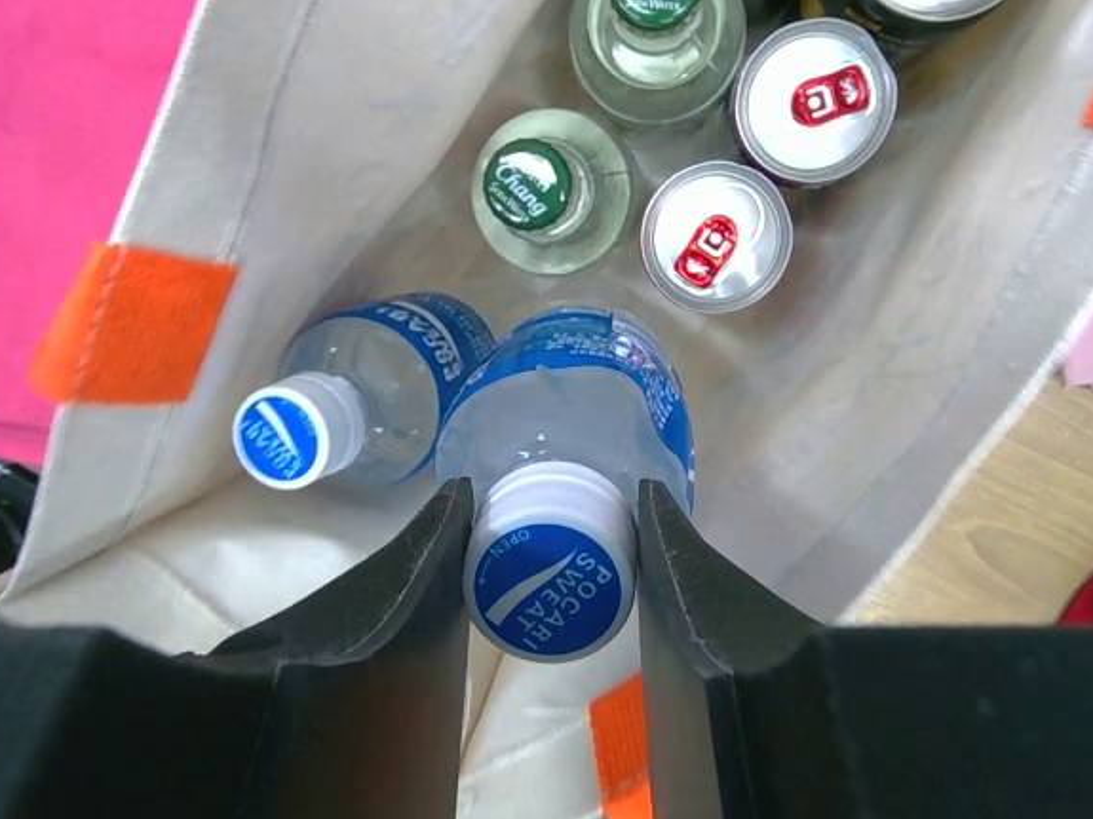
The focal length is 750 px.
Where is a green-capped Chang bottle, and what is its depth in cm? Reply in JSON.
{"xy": [660, 18], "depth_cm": 21.0}
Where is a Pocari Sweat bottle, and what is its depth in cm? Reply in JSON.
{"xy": [571, 417], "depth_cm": 15.0}
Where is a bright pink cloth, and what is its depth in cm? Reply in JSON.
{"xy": [80, 21], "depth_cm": 36.4}
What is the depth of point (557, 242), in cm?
26.5
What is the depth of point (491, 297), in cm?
35.8
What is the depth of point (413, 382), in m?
0.227
